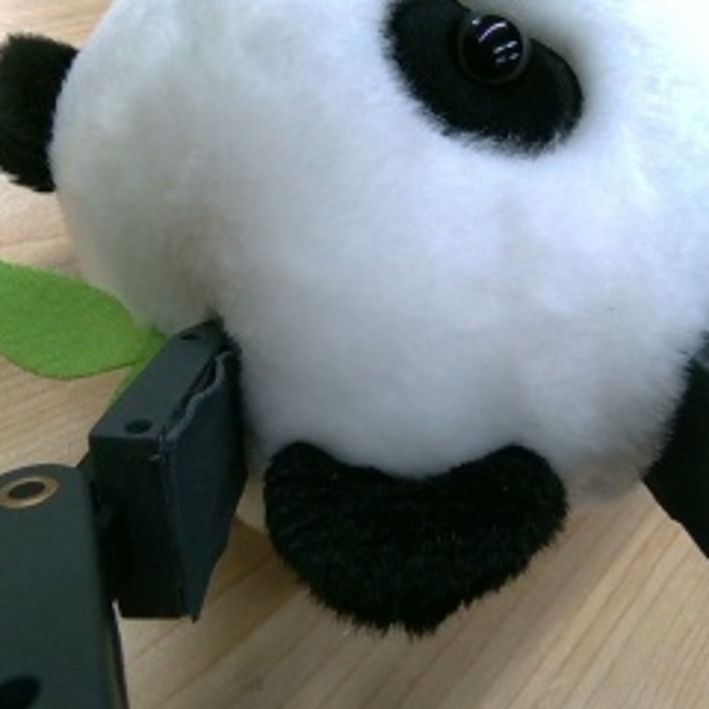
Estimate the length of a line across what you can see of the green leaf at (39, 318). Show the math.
Actual size ≈ 2.1 cm
Edge pixels: (23, 367), (54, 274)
Size in pixels = √((54 − 23)² + (367 − 274)²) = 98 px
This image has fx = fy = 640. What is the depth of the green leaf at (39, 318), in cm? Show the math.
Depth = focal length × actual size / size in pixels = 640 × 2.1 / 98 = 13.7 cm
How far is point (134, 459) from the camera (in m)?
0.07
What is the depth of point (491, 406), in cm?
9.1
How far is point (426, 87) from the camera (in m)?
0.09
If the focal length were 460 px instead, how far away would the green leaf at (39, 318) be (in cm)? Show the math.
Depth = focal length × actual size / size in pixels = 460 × 2.1 / 98 = 9.9 cm
